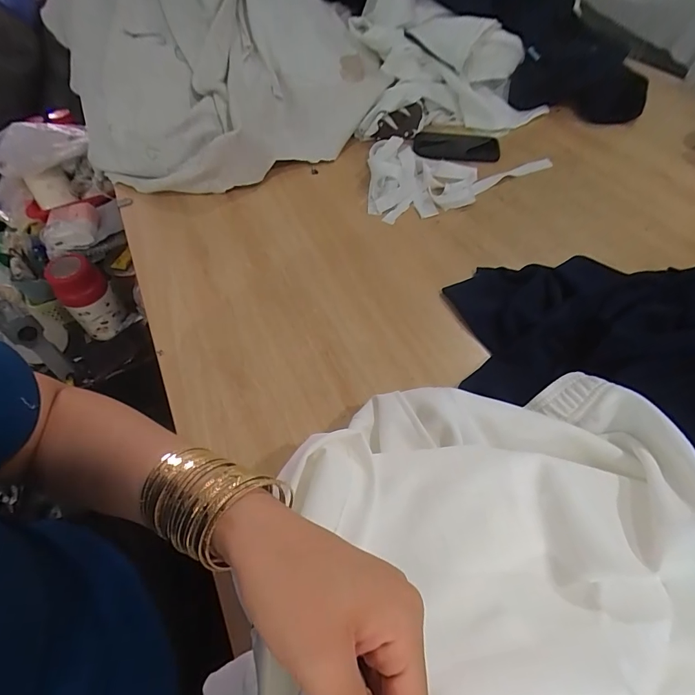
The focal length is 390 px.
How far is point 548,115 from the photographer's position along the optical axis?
2.539 ft

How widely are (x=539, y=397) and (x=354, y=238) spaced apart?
0.361 meters

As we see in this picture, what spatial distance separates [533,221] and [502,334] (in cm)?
23.1

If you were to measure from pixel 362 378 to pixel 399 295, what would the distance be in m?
0.135

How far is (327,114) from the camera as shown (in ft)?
2.209

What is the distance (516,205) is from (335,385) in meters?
0.406

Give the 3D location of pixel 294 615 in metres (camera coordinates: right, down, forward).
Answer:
(-0.021, 0.105, 0.154)

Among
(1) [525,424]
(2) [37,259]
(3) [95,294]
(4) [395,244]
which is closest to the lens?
(1) [525,424]

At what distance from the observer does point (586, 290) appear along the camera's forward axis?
45.8 cm

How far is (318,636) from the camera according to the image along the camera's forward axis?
151 mm

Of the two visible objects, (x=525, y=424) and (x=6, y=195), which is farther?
(x=6, y=195)

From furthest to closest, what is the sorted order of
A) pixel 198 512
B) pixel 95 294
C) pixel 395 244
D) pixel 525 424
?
pixel 95 294 > pixel 395 244 > pixel 525 424 > pixel 198 512

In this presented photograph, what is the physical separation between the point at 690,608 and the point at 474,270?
39.2cm

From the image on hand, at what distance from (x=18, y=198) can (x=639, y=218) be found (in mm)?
1400

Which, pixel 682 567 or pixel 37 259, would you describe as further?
pixel 37 259

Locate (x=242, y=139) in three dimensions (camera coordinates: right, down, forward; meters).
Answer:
(-0.163, -0.322, 0.612)

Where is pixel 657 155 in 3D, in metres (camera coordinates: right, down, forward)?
(0.542, -0.335, 0.691)

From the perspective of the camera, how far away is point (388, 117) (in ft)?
2.373

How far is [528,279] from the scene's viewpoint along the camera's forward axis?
483 millimetres

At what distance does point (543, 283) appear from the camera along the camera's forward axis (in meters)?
0.470

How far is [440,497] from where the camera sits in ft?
0.979

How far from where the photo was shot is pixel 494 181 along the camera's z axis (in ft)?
2.136
